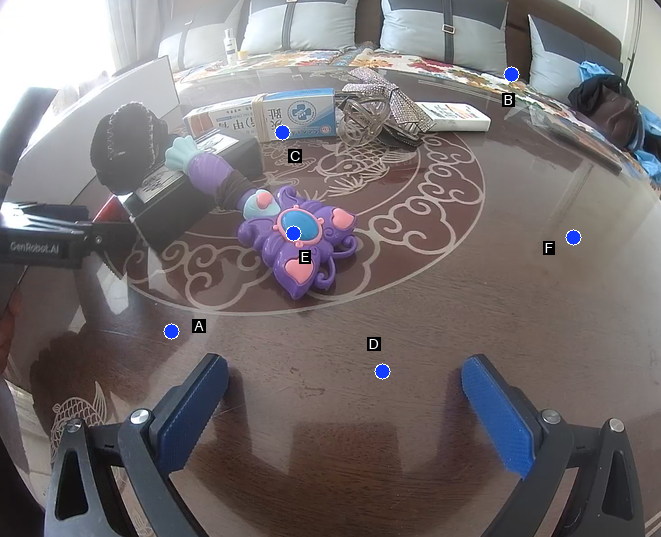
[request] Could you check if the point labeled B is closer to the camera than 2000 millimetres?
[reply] yes
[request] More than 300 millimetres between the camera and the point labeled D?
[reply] no
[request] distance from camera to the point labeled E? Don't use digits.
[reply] one hundred twenty-eight millimetres
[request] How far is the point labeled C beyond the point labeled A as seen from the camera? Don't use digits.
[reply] ninety-eight millimetres
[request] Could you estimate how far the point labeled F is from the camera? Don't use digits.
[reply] one hundred fifty-two millimetres
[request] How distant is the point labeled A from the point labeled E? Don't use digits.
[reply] eighty-one millimetres
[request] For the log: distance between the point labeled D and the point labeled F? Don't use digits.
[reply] one hundred eighty-five millimetres
